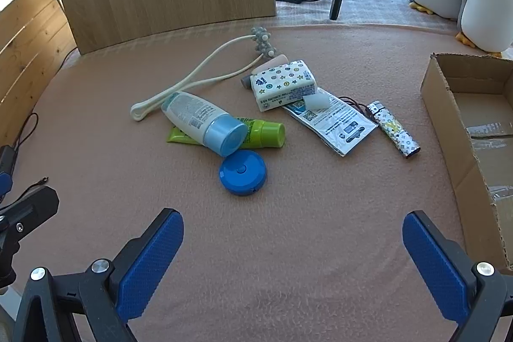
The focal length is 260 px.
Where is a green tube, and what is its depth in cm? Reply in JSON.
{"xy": [263, 134], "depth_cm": 28.0}
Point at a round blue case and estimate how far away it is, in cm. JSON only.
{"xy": [243, 172], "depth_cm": 26.5}
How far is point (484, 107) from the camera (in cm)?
29.7
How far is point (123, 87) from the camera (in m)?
0.401
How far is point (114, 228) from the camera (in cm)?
24.5
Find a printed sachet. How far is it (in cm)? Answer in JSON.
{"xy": [333, 123], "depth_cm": 29.4}
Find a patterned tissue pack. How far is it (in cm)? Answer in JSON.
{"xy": [284, 84], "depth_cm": 31.1}
